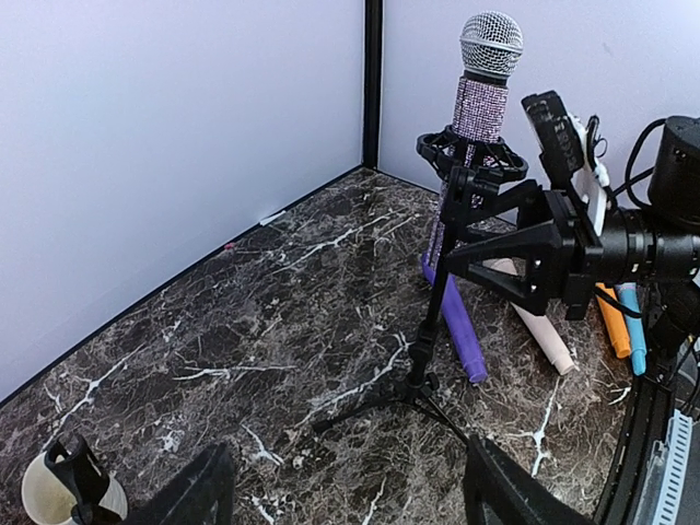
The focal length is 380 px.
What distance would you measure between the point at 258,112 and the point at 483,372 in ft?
1.853

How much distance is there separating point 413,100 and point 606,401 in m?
0.726

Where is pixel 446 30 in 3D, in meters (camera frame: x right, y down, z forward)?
(0.221, -0.488, 0.658)

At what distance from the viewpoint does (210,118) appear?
0.565 meters

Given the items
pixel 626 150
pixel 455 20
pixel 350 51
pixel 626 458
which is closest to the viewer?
pixel 626 458

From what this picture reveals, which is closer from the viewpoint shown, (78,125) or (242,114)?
(78,125)

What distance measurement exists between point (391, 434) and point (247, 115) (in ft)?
1.832

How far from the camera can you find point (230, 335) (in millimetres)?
520

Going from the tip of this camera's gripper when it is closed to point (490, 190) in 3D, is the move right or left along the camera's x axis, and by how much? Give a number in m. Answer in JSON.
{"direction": "right", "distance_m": 0.103}

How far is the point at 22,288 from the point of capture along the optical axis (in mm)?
405

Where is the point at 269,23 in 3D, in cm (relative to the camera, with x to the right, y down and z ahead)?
(-12.5, -42.2, 55.9)

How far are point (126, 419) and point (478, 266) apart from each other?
0.455 m

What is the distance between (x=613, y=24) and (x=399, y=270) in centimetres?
59.4

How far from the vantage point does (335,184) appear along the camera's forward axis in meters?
0.846

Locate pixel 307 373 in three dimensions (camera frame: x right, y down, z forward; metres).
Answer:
(-0.043, 0.142, 0.472)

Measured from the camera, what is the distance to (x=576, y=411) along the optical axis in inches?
15.78

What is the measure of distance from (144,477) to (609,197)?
20.47 inches

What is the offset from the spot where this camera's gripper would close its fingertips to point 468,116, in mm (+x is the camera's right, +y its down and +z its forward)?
(97, -169, 174)

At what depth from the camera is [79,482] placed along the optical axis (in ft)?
0.633

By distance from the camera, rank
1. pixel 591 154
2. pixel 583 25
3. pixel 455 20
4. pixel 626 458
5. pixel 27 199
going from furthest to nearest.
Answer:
1. pixel 455 20
2. pixel 583 25
3. pixel 27 199
4. pixel 626 458
5. pixel 591 154

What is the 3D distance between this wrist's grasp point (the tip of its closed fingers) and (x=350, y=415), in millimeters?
346

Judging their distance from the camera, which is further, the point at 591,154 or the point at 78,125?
the point at 78,125

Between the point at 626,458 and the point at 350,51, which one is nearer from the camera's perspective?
the point at 626,458

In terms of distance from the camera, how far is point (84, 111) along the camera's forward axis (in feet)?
1.294

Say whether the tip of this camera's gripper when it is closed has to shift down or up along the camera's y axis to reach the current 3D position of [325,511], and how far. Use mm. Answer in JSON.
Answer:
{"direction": "down", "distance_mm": 206}

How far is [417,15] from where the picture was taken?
2.225ft

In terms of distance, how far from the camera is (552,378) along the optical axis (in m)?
0.443
